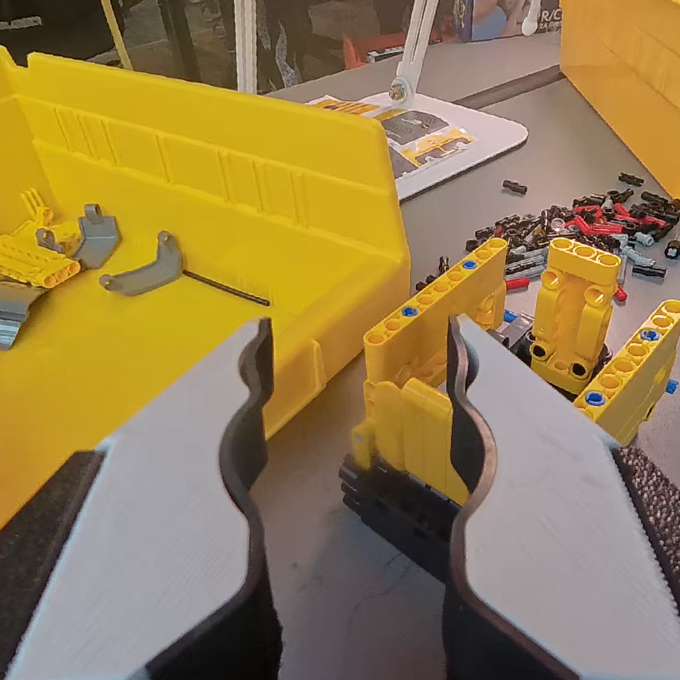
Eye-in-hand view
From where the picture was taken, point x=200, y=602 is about 6.9 centimetres away.
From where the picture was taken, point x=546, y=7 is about 65.7 centimetres away.
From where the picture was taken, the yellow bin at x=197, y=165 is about 31.2 centimetres away.
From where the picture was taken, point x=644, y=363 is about 16.1 centimetres away.
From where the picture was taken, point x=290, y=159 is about 27.0 centimetres away.
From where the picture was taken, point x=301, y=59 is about 184.0 centimetres away.
